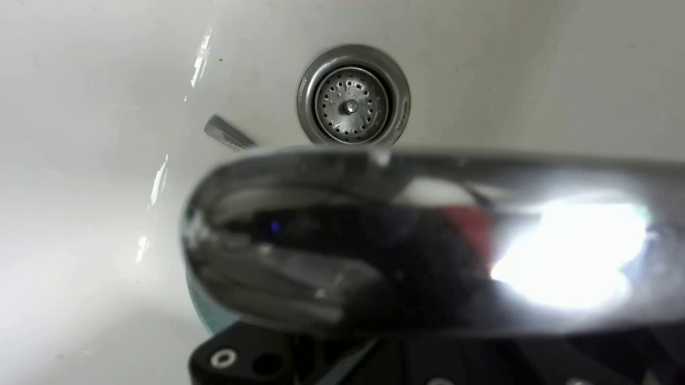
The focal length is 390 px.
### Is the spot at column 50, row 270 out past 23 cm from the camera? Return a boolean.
true

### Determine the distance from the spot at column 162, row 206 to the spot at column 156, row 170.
In the real scene, the spot at column 162, row 206 and the spot at column 156, row 170 are separated by 3.7 cm, point to point.

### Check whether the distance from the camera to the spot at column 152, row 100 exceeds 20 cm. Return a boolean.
true

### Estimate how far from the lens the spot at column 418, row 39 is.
From the viewpoint of this photo, the spot at column 418, row 39 is 39.4 cm away.

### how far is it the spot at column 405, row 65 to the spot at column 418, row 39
distance from the spot at column 405, row 65 to the spot at column 418, row 39 is roughly 2.8 cm

